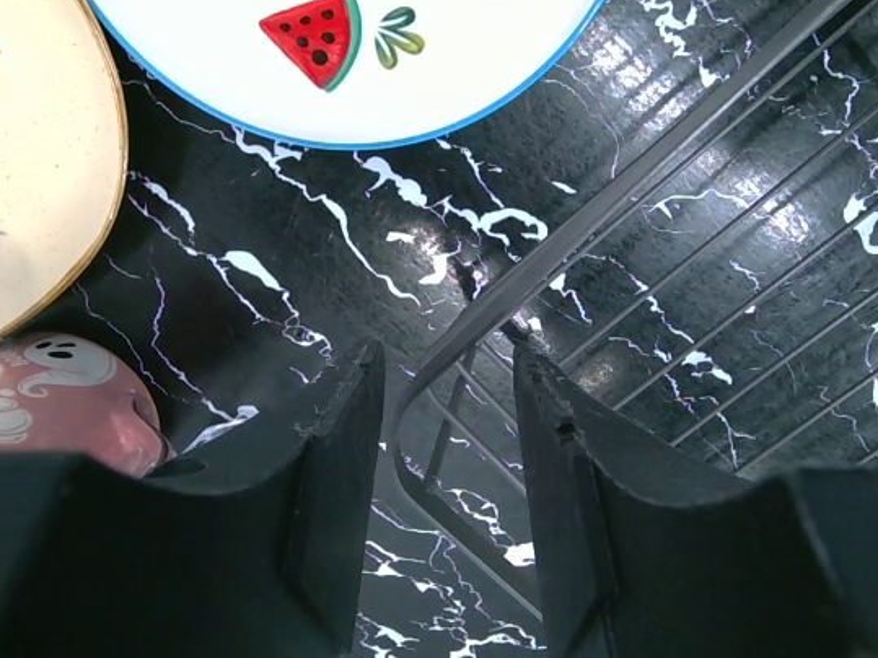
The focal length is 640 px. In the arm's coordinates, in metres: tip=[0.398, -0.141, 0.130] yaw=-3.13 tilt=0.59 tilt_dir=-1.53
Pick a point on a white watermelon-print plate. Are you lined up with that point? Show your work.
White watermelon-print plate: pixel (349, 13)
Spot straight below the gripper: (459, 243)
Offset right in the picture: about -0.040 m
Offset up in the picture: about 0.087 m
Picture right, in the arm's axes = (cos(yaw), sin(yaw)) = (cos(-3.13), sin(-3.13)) = (-1.000, -0.012)
Picture up, in the arm's axes = (-sin(yaw), cos(yaw)) = (0.012, -1.000)
Move = offset right * picture right + offset up * picture up = -0.040 * (-1.000, -0.012) + 0.087 * (0.012, -1.000) = (0.041, -0.087) m
Goal = tip + move = (0.398, -0.141) + (0.041, -0.087) = (0.439, -0.228) m
Distance to move = sqrt(0.041^2 + (-0.087)^2) = 0.096 m
Lined up (within 0.02 m)? 0.096 >= 0.02, so no
